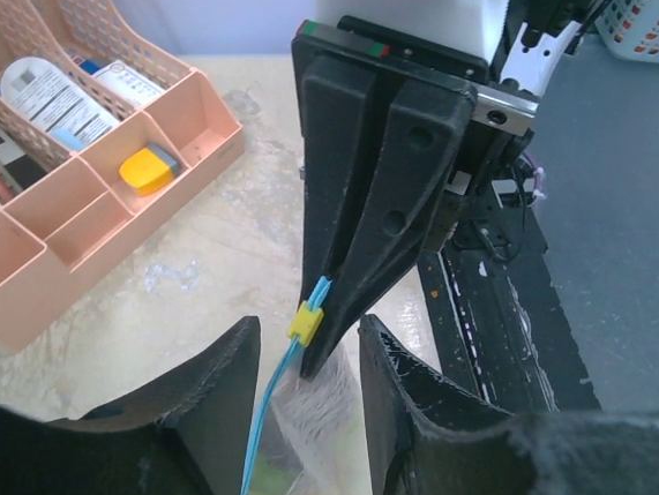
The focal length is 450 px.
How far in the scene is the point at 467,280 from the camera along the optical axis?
49.1 cm

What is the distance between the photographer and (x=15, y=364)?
40.9 cm

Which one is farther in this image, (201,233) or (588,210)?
(588,210)

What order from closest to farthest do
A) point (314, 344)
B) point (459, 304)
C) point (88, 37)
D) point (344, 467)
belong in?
point (314, 344) → point (344, 467) → point (459, 304) → point (88, 37)

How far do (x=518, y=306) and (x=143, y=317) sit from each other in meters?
0.387

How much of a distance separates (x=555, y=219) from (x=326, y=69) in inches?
19.35

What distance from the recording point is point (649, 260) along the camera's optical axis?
0.522 meters

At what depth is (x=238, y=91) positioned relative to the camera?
61.5 centimetres

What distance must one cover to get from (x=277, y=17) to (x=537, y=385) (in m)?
0.589

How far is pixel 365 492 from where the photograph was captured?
381 millimetres

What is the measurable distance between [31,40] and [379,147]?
21.44 inches

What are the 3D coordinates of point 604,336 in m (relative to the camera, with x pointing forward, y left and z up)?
(0.468, -0.291, -0.094)

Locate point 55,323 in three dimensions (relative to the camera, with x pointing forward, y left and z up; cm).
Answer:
(43.1, 26.4, -7.4)

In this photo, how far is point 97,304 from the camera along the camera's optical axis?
1.460 ft

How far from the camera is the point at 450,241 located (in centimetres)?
51.4

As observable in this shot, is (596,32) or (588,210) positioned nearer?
(588,210)

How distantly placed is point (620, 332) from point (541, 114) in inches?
12.79

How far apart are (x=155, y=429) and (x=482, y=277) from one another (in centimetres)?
47.3

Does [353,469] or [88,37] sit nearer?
[353,469]

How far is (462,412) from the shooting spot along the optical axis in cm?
7.3

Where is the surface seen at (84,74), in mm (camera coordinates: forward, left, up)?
(485, 265, 187)

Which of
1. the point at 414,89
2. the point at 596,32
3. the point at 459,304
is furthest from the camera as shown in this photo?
the point at 596,32

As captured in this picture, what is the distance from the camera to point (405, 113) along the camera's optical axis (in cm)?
12.8
